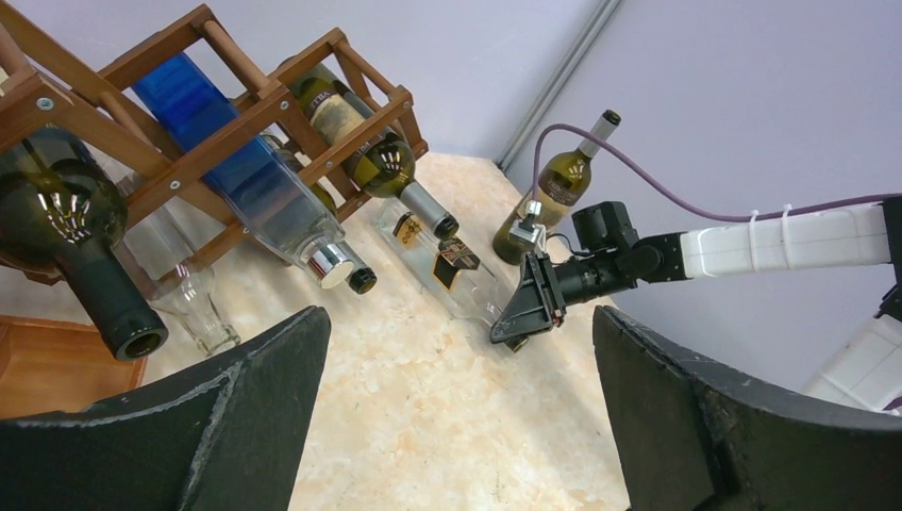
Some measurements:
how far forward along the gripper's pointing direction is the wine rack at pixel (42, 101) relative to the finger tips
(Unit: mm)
143
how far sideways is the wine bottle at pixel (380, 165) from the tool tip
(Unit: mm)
left by 87
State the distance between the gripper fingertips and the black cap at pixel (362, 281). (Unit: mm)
342
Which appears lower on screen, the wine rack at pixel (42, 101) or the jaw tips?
the jaw tips
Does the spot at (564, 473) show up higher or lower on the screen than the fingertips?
lower
